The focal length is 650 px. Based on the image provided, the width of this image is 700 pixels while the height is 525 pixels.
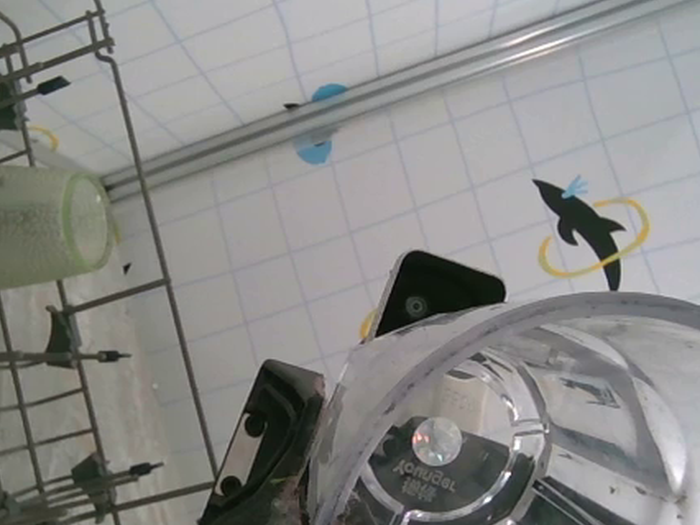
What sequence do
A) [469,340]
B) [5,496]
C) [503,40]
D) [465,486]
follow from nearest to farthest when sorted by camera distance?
[469,340] < [465,486] < [5,496] < [503,40]

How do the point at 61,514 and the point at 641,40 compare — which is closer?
the point at 61,514

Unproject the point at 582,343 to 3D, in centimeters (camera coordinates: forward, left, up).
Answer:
(12.7, -4.5, -1.6)

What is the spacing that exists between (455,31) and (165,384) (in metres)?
0.547

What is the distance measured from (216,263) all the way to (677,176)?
1.902ft

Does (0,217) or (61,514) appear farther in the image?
(61,514)

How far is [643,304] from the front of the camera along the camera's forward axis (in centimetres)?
9.6

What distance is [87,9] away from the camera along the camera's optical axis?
20.98 inches

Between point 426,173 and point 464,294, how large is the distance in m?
0.607

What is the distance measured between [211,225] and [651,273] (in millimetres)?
551

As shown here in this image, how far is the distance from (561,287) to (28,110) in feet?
2.067

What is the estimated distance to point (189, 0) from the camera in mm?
568

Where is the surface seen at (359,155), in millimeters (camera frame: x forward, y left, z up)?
(845, -10, 137)

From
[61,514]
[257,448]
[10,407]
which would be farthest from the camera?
[10,407]

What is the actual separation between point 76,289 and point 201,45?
275mm

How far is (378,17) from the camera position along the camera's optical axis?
691 millimetres

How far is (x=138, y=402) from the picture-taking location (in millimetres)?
698

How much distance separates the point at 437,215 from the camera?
0.825m

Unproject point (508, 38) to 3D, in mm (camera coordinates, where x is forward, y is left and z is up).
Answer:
(813, -191, 270)

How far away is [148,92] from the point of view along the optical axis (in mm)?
685

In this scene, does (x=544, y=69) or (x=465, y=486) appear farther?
(x=544, y=69)

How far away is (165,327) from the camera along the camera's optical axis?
836 mm

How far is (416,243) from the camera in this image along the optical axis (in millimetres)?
824
